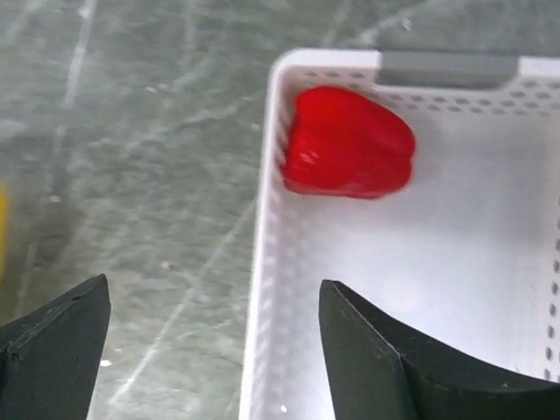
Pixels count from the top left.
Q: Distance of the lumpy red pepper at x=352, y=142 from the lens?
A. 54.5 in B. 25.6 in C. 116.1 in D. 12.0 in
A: D
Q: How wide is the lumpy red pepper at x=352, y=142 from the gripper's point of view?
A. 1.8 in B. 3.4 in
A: B
